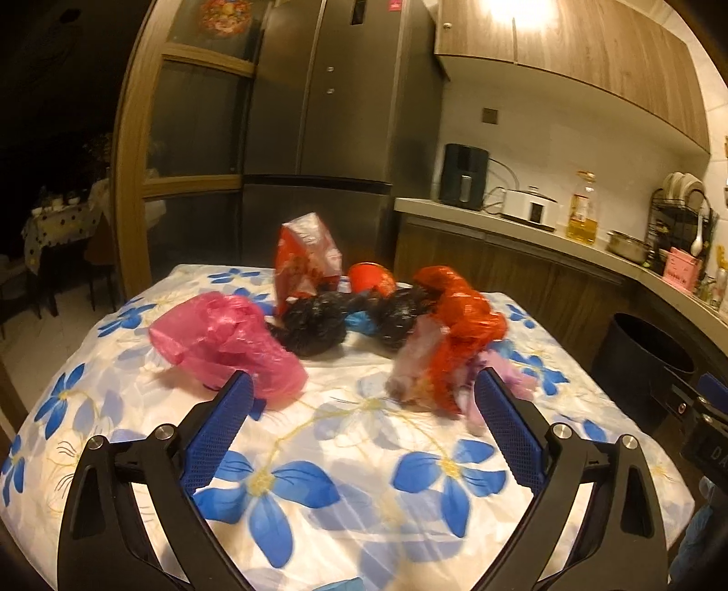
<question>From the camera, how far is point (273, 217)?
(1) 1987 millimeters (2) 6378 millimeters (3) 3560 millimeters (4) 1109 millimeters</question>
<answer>(4) 1109 millimeters</answer>
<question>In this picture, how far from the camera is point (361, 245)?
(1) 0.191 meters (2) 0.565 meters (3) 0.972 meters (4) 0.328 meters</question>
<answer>(3) 0.972 meters</answer>
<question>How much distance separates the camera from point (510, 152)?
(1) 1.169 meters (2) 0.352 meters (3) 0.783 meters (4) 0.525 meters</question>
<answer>(1) 1.169 meters</answer>
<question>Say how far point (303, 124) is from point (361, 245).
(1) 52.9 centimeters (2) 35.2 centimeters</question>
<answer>(1) 52.9 centimeters</answer>
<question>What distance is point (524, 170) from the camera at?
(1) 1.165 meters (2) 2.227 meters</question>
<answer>(1) 1.165 meters</answer>
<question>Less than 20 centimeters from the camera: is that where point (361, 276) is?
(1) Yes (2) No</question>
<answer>(2) No</answer>
